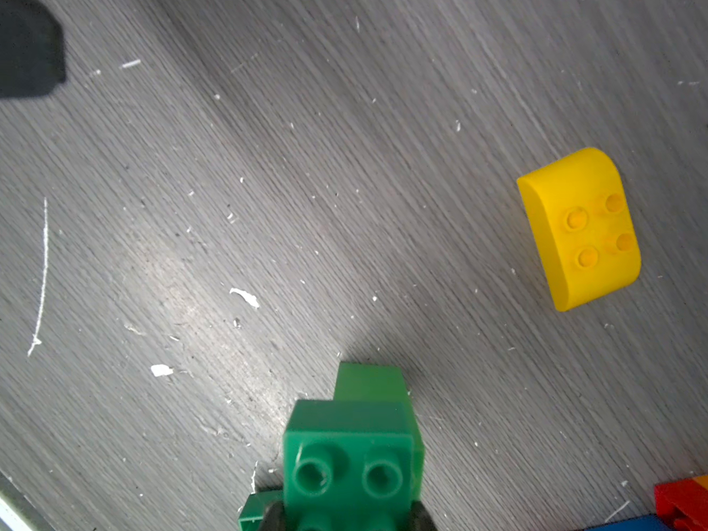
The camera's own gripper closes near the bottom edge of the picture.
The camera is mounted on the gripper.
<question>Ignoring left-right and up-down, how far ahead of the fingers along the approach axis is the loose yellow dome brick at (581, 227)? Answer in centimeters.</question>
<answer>8.6 cm</answer>
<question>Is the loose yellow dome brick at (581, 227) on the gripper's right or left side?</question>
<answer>right</answer>
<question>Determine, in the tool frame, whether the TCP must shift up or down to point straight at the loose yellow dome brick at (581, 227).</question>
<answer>up</answer>
